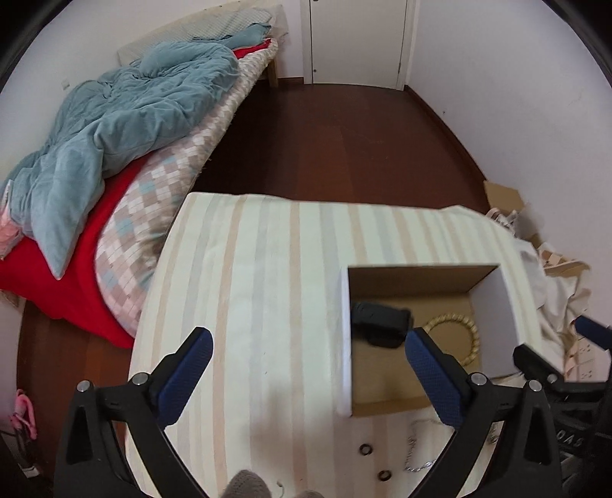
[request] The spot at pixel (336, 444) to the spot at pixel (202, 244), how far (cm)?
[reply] Around 29.2 centimetres.
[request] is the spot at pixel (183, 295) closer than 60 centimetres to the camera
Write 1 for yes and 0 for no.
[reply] 1
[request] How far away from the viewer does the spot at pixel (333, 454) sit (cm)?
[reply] Around 17.1 centimetres.
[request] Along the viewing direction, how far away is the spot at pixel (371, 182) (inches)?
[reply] Around 39.3 inches.
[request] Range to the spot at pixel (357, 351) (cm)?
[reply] Around 22.4 centimetres.
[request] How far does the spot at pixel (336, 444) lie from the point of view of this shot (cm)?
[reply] Around 17.7 centimetres.
